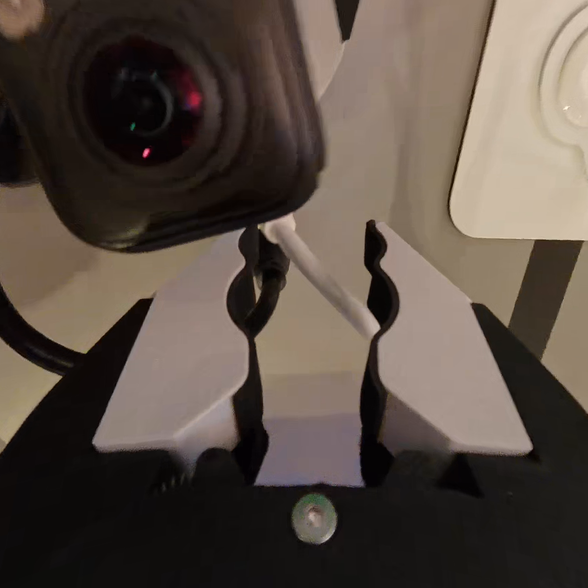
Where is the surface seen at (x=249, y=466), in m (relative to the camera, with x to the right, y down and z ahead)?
(-0.035, 0.139, 0.327)

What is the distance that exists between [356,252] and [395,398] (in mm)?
197

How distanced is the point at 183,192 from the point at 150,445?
42mm

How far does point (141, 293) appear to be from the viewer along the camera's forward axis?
0.811ft

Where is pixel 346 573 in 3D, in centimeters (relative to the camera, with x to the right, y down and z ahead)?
(0.6, 3.3, 4.8)

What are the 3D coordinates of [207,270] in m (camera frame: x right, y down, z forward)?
(-0.023, -0.007, 0.104)

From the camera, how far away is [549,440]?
0.209ft

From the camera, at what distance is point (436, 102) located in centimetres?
22.2

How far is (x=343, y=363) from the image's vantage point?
0.302 metres

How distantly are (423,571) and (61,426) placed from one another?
0.060 m

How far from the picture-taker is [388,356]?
0.079m

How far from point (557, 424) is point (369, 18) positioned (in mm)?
220

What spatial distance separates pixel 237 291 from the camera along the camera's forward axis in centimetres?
10.0

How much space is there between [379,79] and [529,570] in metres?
0.231

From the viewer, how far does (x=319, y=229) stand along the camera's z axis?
0.813 feet

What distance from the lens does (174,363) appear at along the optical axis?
0.079m

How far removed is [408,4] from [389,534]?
0.247 meters

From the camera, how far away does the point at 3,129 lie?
0.154 meters
